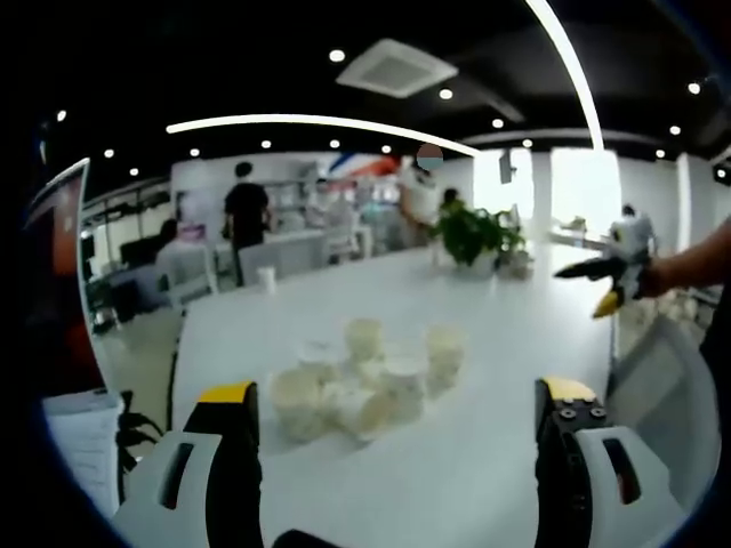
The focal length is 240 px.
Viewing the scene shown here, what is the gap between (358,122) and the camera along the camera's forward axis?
3.348 m

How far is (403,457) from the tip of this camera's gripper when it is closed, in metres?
0.209

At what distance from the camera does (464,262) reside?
0.918 meters

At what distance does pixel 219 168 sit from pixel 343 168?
9.153ft

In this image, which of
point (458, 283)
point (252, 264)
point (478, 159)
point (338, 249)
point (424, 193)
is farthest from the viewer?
point (478, 159)

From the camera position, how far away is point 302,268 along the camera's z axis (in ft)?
3.670

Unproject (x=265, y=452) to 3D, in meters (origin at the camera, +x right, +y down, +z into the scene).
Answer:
(-0.165, 0.230, 0.234)

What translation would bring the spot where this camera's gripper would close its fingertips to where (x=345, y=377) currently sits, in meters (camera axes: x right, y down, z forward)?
(-0.075, 0.122, 0.283)

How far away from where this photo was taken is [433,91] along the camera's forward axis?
8.919ft

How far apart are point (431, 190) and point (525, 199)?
4.206 metres

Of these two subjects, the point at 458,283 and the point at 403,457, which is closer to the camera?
the point at 403,457

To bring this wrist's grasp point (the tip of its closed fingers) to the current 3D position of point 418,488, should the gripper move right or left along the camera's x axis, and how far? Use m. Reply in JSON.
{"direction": "right", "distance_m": 0.036}

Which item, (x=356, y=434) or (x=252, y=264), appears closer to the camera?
(x=356, y=434)

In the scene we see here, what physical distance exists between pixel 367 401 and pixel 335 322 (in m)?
0.367

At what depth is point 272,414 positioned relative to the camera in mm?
305

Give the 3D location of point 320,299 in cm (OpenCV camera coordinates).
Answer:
(-22.6, 6.2, 78.2)

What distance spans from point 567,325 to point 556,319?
0.045 meters

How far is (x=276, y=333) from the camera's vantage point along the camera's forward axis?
557 mm

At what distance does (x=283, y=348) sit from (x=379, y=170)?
591.8 centimetres

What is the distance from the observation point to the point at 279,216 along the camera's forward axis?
175.74 inches

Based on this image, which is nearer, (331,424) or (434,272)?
(331,424)

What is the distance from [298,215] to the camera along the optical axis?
4.710m

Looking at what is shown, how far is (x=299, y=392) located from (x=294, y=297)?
1.975 ft

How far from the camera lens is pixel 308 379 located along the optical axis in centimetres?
28.3

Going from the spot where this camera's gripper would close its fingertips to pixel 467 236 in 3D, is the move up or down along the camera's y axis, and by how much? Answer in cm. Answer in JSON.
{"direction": "up", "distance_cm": 21.2}

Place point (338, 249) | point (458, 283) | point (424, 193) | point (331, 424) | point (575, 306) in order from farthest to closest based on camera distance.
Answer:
1. point (338, 249)
2. point (424, 193)
3. point (458, 283)
4. point (575, 306)
5. point (331, 424)

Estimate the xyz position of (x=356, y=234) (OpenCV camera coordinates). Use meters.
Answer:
(-0.419, -0.609, 3.159)
